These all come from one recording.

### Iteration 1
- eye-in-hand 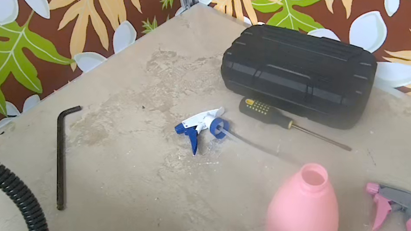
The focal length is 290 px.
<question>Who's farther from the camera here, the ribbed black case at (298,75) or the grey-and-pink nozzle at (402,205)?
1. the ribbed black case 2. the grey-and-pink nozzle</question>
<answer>1</answer>
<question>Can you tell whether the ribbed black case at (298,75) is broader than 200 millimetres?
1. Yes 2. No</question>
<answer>2</answer>

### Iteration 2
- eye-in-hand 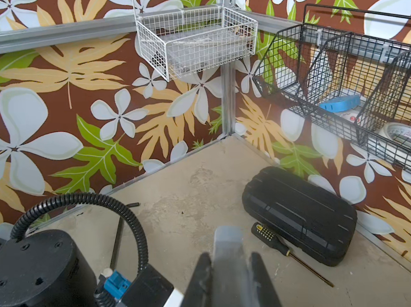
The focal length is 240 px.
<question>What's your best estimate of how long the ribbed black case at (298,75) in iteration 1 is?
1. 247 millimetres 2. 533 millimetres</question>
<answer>1</answer>
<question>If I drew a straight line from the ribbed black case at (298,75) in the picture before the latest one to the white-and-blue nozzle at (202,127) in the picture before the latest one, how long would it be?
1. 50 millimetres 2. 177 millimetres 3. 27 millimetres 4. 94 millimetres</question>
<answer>2</answer>
